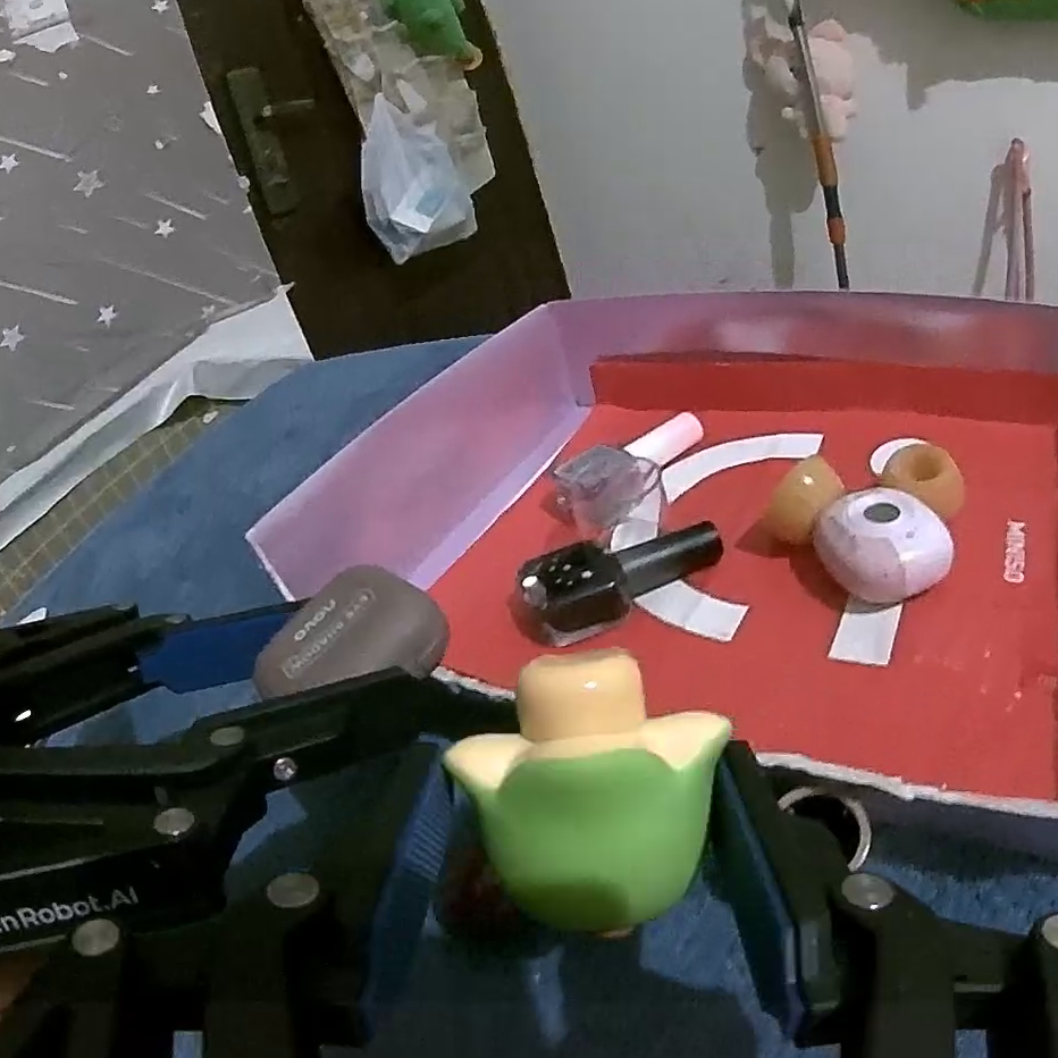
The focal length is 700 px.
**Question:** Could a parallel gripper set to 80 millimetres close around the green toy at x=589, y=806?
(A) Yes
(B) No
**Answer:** A

